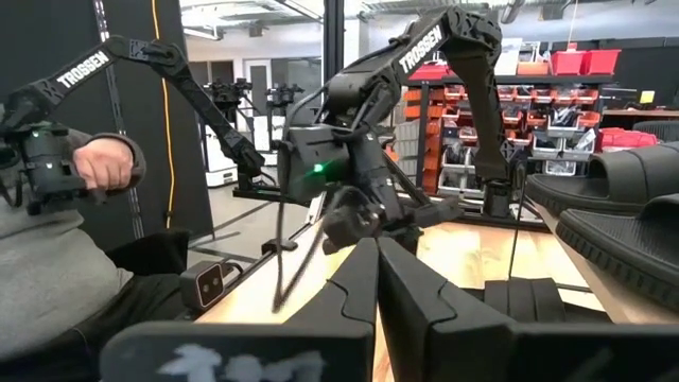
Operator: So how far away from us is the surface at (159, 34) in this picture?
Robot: 195.7 centimeters.
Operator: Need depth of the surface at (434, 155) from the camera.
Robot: 243.6 centimeters.
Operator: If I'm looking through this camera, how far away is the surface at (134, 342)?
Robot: 3.4 centimeters.
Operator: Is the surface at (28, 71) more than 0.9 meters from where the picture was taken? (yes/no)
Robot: Yes.
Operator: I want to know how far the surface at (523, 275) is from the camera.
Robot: 50.0 centimeters.
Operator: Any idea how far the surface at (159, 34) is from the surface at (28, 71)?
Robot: 65.7 centimeters.
